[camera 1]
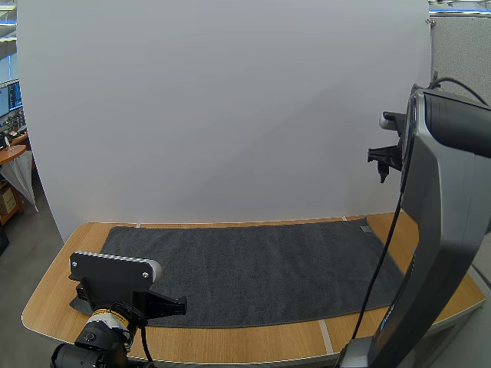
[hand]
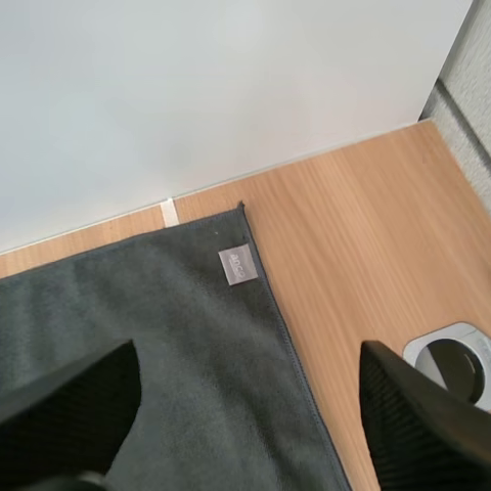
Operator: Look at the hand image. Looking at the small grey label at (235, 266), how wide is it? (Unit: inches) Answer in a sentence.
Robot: For the small grey label at (235, 266), the width is 0.9 inches.
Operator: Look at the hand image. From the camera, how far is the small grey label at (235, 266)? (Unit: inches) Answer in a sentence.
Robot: Relative to the camera, the small grey label at (235, 266) sits at a depth of 13.1 inches.
